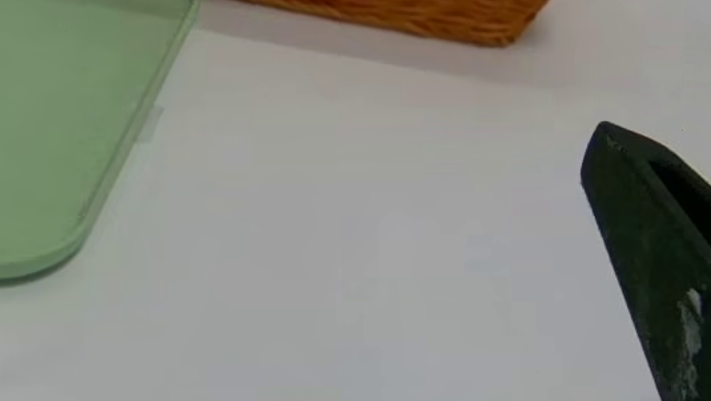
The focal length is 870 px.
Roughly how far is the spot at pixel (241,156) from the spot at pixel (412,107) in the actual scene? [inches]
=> 4.0 inches
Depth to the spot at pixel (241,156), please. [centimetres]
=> 36.5 centimetres
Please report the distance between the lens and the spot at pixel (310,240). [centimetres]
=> 33.1 centimetres
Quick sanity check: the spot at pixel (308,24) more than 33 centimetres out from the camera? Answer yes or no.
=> Yes
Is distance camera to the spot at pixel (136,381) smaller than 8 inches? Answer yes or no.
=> No
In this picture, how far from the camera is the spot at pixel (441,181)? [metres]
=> 0.381 metres
